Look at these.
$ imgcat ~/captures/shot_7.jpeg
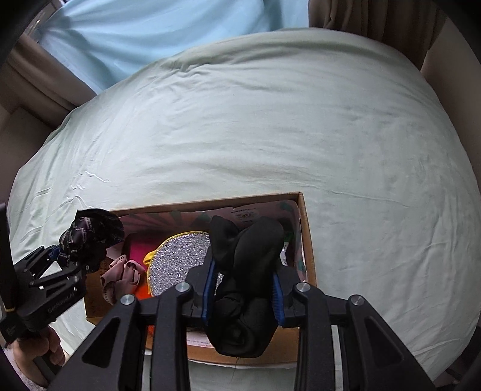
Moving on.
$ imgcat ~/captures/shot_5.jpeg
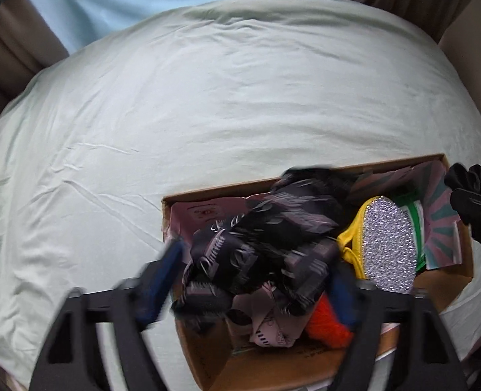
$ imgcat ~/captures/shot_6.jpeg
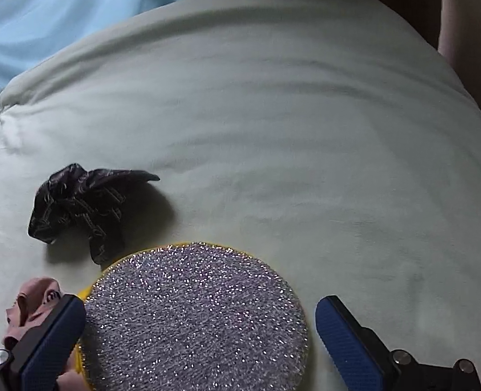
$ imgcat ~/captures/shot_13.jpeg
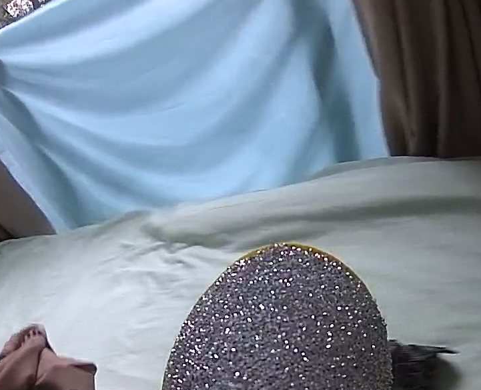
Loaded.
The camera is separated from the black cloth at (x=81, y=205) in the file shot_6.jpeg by 16.0cm.
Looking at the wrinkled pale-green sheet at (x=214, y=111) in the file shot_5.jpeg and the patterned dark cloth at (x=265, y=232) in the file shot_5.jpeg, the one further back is the wrinkled pale-green sheet.
